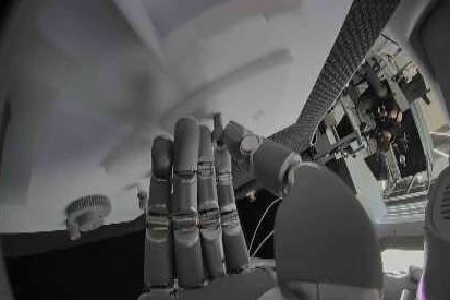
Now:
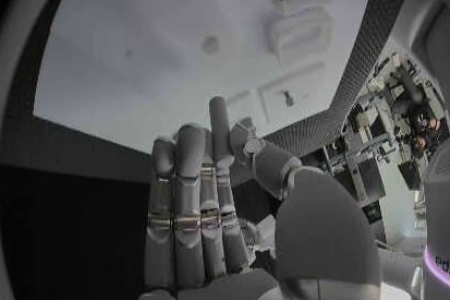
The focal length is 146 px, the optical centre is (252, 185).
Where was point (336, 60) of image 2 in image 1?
[306, 68]
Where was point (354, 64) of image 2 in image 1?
[332, 69]
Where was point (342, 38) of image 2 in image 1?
[319, 34]
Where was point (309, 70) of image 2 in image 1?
[265, 86]
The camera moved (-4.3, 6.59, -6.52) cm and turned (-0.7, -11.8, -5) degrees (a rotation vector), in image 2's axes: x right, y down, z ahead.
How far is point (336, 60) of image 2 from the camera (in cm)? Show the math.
In image 1: (306, 68)
Lens distortion: too large to triangulate
Depth by eye ≈ 17.9 cm
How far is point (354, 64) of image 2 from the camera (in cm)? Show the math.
In image 1: (332, 69)
Lens distortion: too large to triangulate
Depth by eye ≈ 19.9 cm
